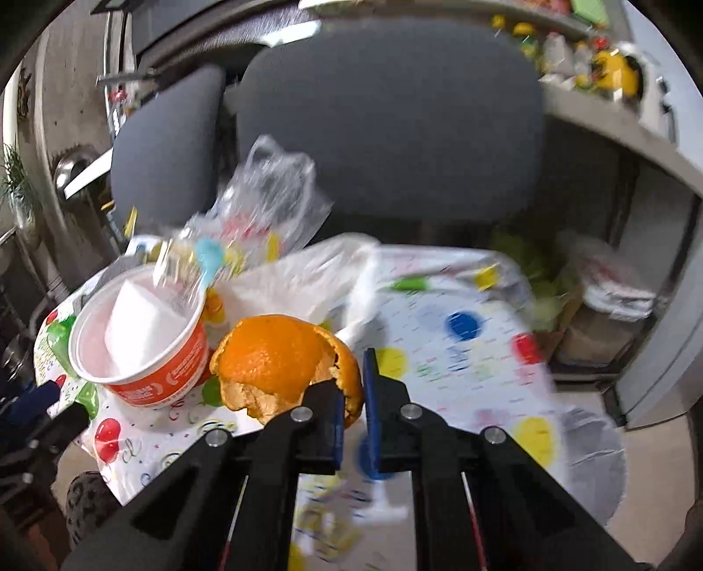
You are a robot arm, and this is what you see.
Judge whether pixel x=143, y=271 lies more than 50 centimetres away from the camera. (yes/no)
no
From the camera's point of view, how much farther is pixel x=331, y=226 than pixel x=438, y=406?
17.3 centimetres
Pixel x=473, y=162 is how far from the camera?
24.8 centimetres
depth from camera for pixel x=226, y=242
29.2 centimetres
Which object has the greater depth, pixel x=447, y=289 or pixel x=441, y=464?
pixel x=447, y=289
